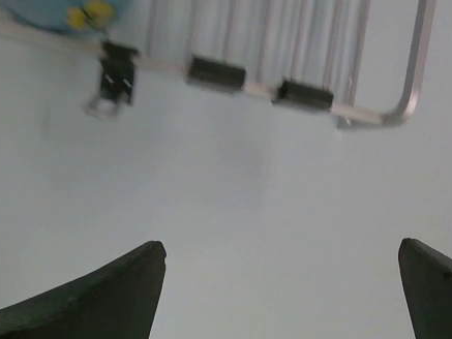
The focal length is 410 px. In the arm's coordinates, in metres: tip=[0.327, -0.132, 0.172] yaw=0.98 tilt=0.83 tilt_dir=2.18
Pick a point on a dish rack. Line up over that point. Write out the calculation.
Dish rack: at (267, 25)
Spot straight below the gripper: (200, 198)
Gap right in the image ≈ 0.052 m
Gap up in the image ≈ 0.129 m
Image right, in the arm's axes = (cos(yaw), sin(yaw)) = (cos(0.98), sin(0.98)) = (0.557, 0.830)
Image up, in the arm's axes = (-sin(yaw), cos(yaw)) = (-0.830, 0.557)
Move = gap right × image right + gap up × image up = 0.052 × (0.557, 0.830) + 0.129 × (-0.830, 0.557) = (-0.078, 0.115) m
Target = tip + move = (0.327, -0.132) + (-0.078, 0.115) = (0.249, -0.017) m
Length of the move = √((-0.078)² + 0.115²) = 0.139 m
Lined up to begin with (within 0.02 m)? 0.139 ≥ 0.02, so no
